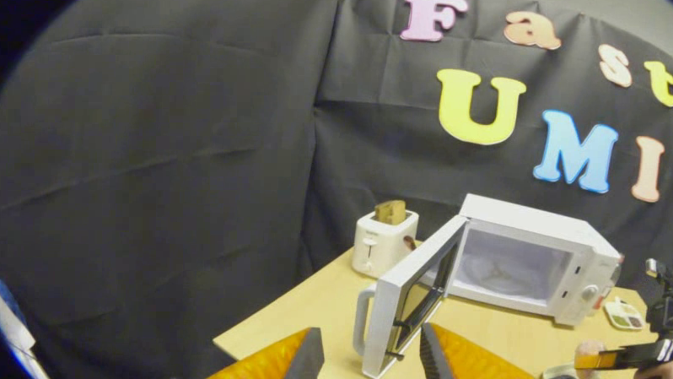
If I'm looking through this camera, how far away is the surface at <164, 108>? 0.651 m
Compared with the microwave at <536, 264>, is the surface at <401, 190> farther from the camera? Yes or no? Yes
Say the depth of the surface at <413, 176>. 1.100 m
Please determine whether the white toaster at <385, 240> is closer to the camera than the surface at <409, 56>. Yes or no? Yes
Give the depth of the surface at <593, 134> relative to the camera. 0.704 m
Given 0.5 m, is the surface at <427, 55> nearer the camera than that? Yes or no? No
